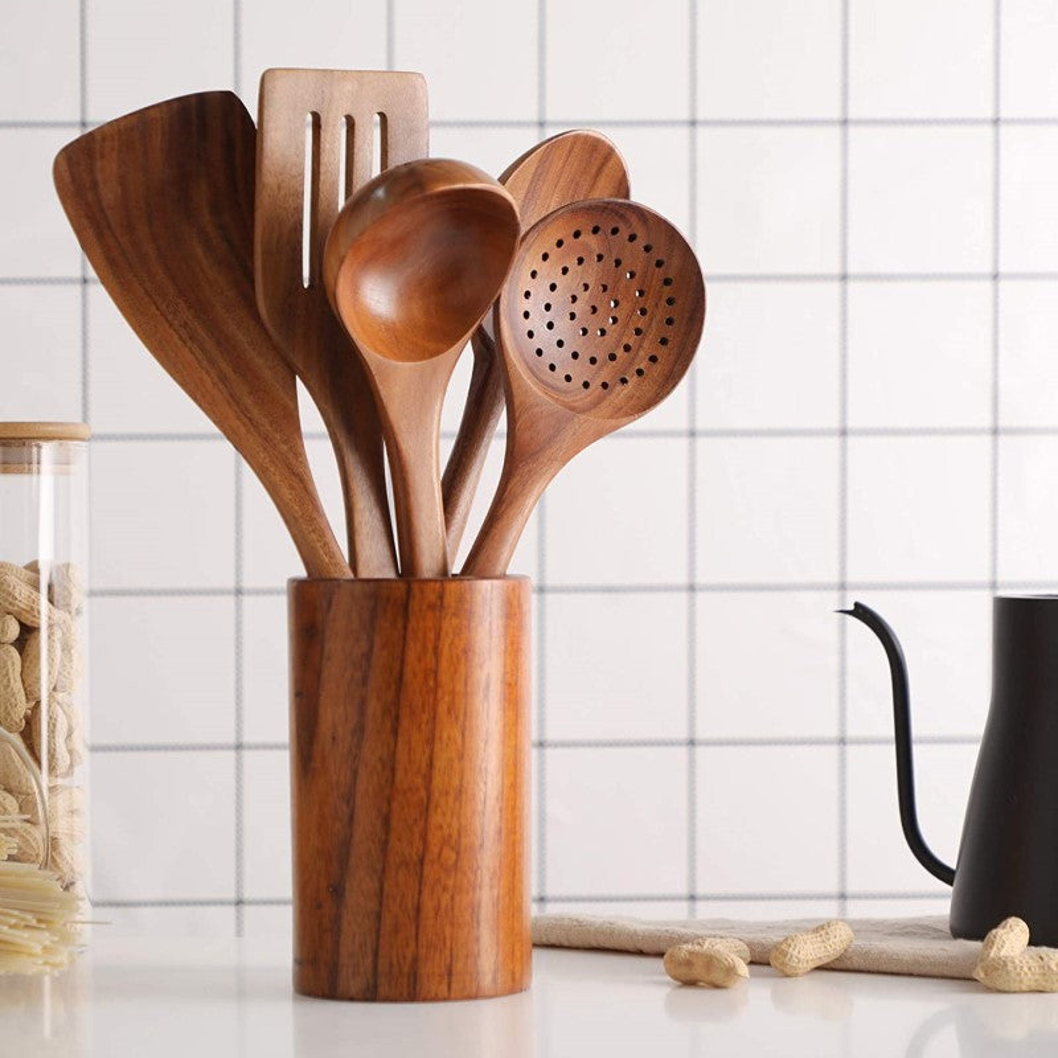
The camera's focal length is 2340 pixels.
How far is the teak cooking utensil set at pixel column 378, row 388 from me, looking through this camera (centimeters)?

93.3 centimeters

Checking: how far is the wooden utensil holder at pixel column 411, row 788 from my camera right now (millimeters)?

930 millimeters

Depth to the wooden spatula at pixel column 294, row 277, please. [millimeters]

963 millimeters

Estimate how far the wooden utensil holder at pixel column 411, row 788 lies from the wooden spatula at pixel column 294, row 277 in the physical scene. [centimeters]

21.5 centimeters

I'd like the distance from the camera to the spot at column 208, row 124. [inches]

38.9 inches

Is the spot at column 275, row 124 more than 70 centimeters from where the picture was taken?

yes

